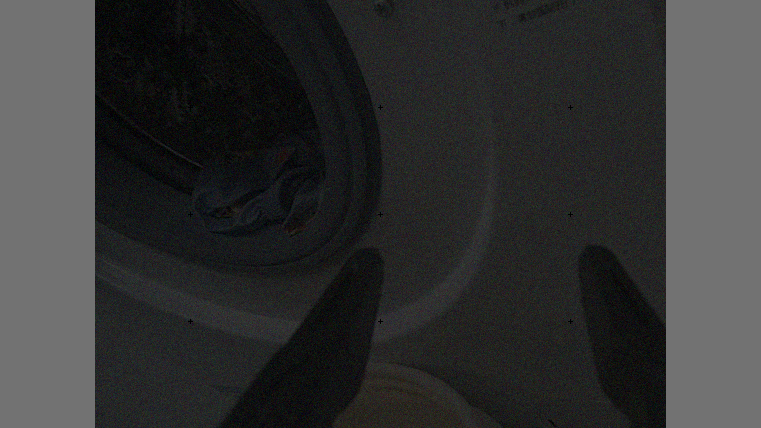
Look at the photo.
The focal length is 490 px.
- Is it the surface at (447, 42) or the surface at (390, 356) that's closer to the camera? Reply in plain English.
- The surface at (447, 42) is closer.
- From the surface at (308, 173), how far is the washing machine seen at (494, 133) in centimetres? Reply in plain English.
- I'd say 25.1 cm.
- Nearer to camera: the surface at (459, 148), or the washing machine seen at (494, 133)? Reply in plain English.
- The washing machine seen at (494, 133) is closest.
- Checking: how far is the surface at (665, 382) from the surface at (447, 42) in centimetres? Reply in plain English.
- roughly 17.1 cm
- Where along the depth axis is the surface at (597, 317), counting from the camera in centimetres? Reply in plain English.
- About 8.4 cm.
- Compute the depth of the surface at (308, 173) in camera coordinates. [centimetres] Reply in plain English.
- I'd estimate 43.8 cm.
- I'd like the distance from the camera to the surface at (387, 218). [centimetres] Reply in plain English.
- Looks like 31.9 cm.
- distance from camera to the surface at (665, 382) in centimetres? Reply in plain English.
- Estimated at 6.6 cm.
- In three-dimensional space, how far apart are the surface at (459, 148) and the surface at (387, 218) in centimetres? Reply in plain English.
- Just about 8.8 cm.
